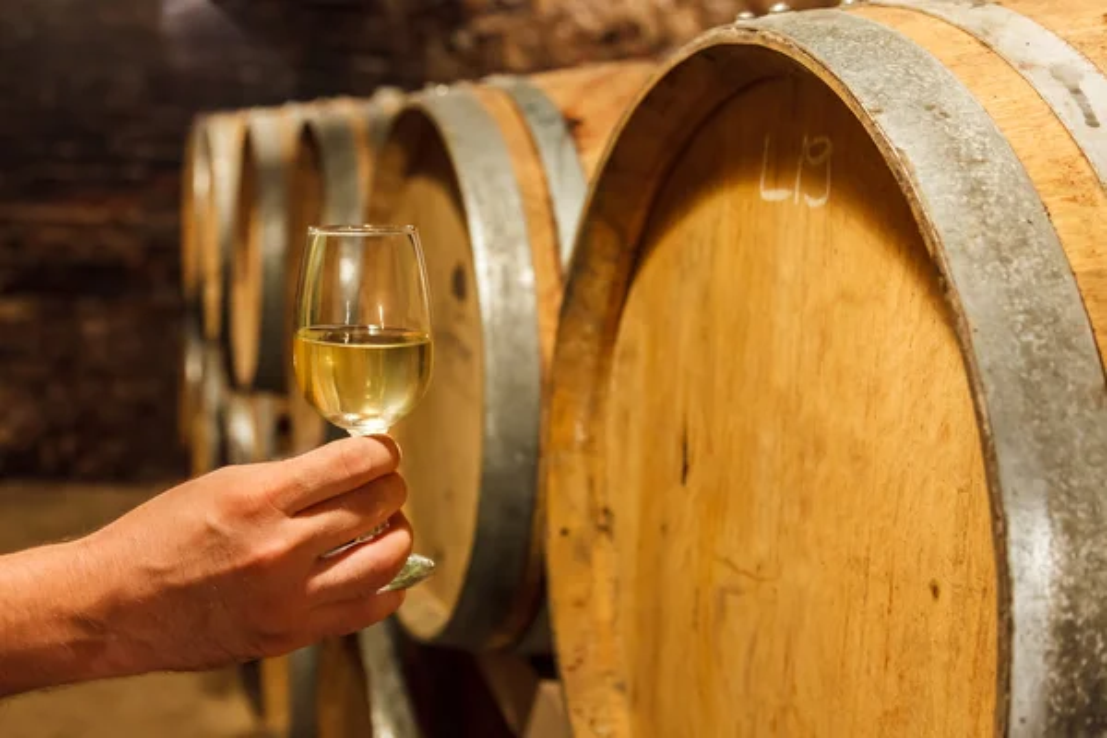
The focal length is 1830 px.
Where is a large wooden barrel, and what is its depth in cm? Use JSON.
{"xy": [491, 323], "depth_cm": 176.4}
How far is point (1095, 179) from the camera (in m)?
1.147
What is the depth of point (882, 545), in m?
1.268
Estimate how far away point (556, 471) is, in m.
1.674
